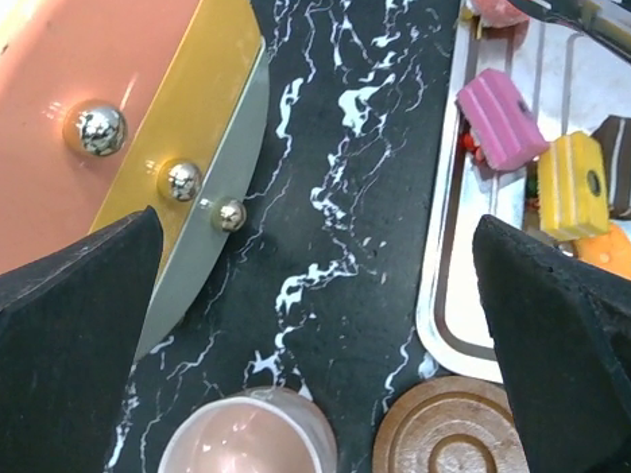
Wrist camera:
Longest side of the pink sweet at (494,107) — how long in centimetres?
6.9 cm

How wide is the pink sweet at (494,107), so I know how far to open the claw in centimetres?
3.9 cm

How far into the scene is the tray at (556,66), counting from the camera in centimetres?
40.1 cm

